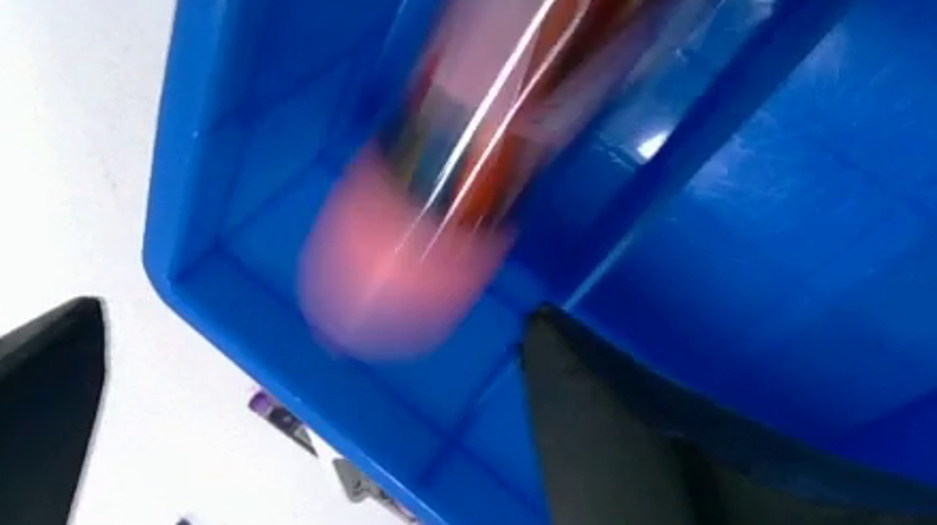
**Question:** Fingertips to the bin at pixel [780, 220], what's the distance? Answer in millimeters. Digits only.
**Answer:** 117

